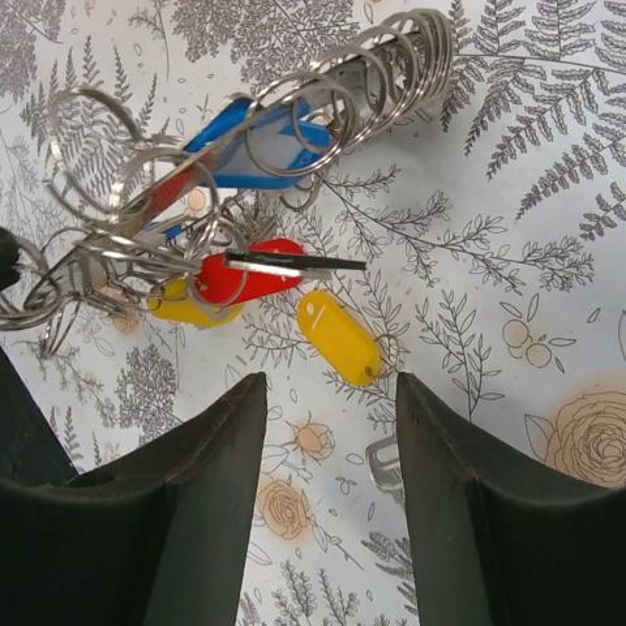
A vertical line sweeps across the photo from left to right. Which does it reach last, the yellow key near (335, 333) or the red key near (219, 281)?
the yellow key
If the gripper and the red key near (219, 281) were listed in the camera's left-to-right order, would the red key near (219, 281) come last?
no
